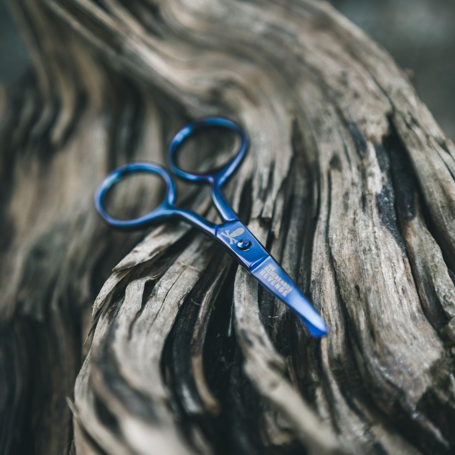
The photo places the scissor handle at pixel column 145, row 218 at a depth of 23.7 centimeters.
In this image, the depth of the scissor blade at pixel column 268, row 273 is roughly 20.1 centimeters.
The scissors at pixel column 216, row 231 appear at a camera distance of 21.9 centimeters.
